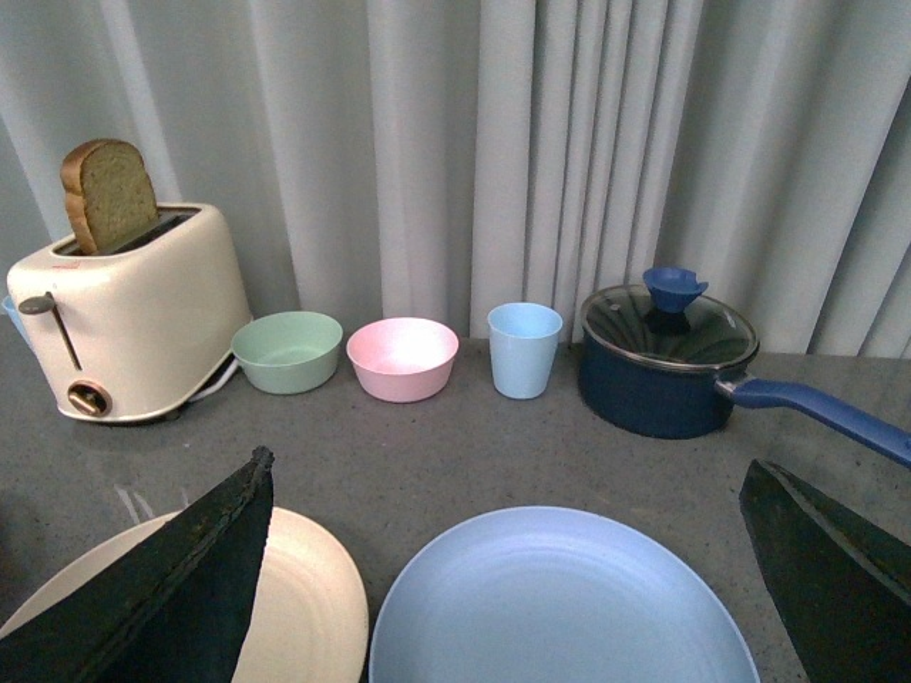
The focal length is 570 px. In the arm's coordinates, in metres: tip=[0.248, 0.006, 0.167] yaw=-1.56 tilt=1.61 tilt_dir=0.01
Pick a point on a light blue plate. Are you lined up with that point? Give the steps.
Light blue plate: at (562, 605)
Going straight down, the gripper lands: below the image
Error right in the image ~ 0.056 m
Error up in the image ~ 0.177 m
Image right, in the arm's axes = (cos(yaw), sin(yaw)) = (cos(-1.56), sin(-1.56)) = (0.011, -1.000)
Image up, in the arm's axes = (-sin(yaw), cos(yaw)) = (1.000, 0.011)
Move = error right * image right + error up * image up = 0.056 * (0.011, -1.000) + 0.177 * (1.000, 0.011) = (0.178, -0.054) m
Target = tip + move = (0.248, 0.006) + (0.178, -0.054) = (0.426, -0.048) m
Length of the move = sqrt(0.178**2 + (-0.054)**2) = 0.186 m
Lined up (within 0.02 m)? 0.186 >= 0.02, so no
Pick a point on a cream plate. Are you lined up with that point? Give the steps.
Cream plate: at (306, 599)
Going straight down, the gripper lands: below the image
Error right in the image ~ -0.115 m
Error up in the image ~ 0.176 m
Image right, in the arm's axes = (cos(yaw), sin(yaw)) = (cos(-1.56), sin(-1.56)) = (0.011, -1.000)
Image up, in the arm's axes = (-sin(yaw), cos(yaw)) = (1.000, 0.011)
Move = error right * image right + error up * image up = -0.115 * (0.011, -1.000) + 0.176 * (1.000, 0.011) = (0.175, 0.117) m
Target = tip + move = (0.248, 0.006) + (0.175, 0.117) = (0.423, 0.123) m
Length of the move = sqrt(0.175**2 + 0.117**2) = 0.211 m
Lined up (within 0.02 m)? 0.211 >= 0.02, so no
